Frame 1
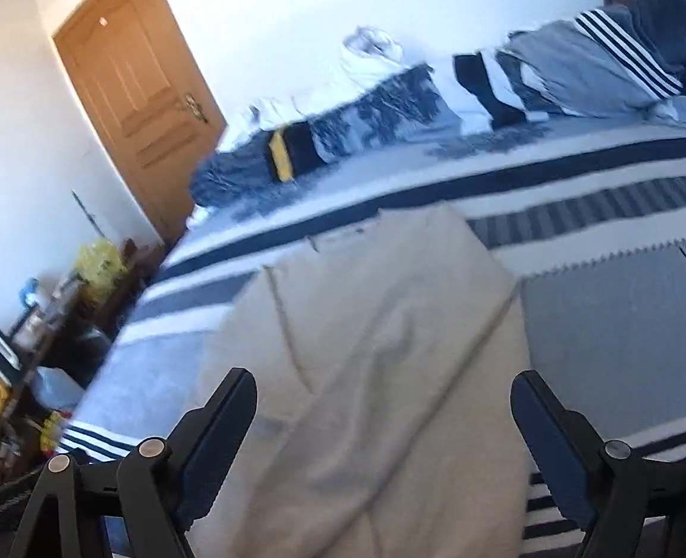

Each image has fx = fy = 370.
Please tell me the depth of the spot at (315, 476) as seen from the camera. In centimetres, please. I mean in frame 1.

30.9 centimeters

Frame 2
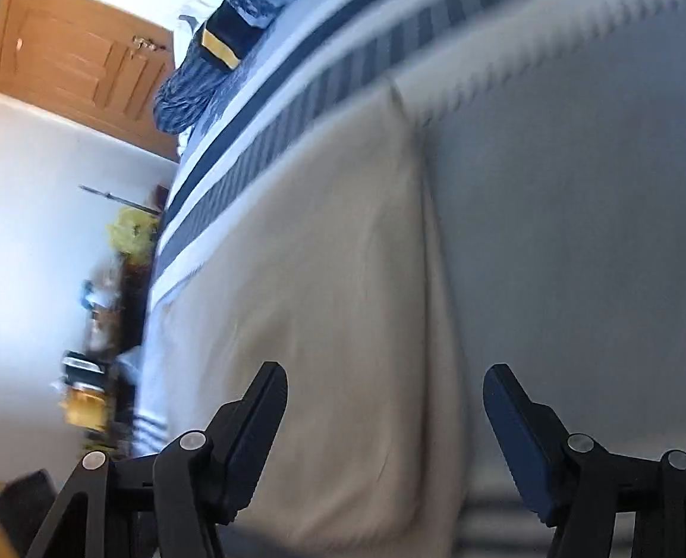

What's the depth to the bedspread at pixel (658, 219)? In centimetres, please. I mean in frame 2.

11.4 centimeters

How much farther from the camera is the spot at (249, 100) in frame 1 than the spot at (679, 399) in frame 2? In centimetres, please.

183.4 centimeters

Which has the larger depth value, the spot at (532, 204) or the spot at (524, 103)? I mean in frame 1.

The spot at (524, 103)

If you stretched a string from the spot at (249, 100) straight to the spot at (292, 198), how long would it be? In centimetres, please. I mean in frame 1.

132.3 centimeters

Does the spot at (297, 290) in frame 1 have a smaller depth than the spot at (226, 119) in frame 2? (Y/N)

Y

